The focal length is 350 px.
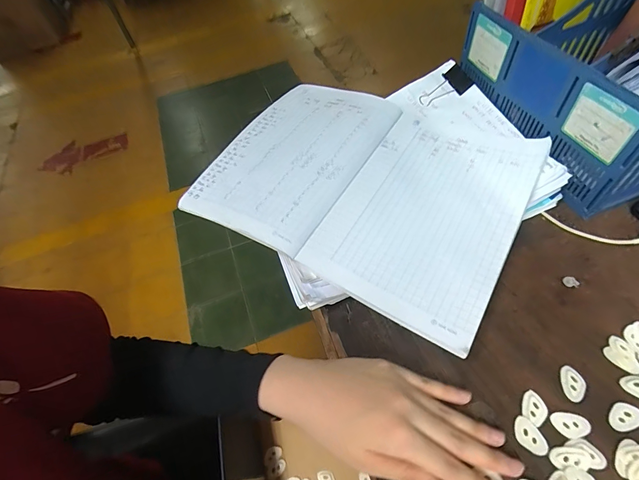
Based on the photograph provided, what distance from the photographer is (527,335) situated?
0.308m

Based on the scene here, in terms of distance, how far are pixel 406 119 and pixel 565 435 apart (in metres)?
0.352

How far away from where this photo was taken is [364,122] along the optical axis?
422 mm

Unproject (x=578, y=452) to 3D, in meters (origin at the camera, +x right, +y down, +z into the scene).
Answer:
(0.191, 0.156, 0.254)

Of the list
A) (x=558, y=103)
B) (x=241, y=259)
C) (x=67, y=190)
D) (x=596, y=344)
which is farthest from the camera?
(x=67, y=190)

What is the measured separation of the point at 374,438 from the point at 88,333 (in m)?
0.263

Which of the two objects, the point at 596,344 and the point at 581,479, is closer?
the point at 581,479

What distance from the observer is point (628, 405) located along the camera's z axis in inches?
10.53

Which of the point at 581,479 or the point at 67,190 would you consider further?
the point at 67,190

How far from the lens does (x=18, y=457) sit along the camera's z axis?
20.8 centimetres

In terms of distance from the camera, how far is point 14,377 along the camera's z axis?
0.242 m

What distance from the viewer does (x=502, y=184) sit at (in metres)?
0.361

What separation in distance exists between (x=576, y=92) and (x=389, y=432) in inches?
13.38

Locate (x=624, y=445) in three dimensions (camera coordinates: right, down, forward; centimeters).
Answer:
(22.3, 15.0, 25.3)

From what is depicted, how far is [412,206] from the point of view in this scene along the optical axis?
0.358 m

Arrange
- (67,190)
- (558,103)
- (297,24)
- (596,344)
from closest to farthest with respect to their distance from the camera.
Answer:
(596,344), (558,103), (67,190), (297,24)

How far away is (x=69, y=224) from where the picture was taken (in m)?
1.511

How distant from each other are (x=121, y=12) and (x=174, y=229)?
5.958 ft

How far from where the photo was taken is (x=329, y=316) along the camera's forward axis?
0.339 metres

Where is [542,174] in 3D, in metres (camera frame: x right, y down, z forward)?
(0.231, -0.068, 0.358)

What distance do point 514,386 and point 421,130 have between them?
28.6cm

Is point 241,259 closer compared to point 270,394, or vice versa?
point 270,394

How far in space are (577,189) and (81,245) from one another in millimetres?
1635
